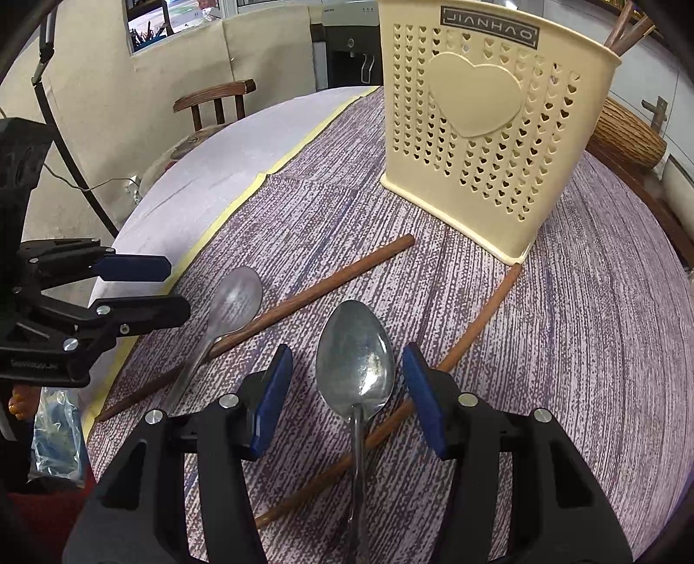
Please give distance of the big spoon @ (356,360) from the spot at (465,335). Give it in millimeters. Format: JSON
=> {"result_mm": 61}
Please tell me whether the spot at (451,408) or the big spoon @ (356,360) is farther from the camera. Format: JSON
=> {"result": "big spoon @ (356,360)"}
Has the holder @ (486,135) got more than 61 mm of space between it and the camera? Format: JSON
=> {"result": true}
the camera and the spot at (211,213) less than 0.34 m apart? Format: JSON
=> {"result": true}
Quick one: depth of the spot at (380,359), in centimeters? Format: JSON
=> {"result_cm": 11.6}
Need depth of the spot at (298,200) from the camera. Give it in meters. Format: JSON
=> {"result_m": 0.205}
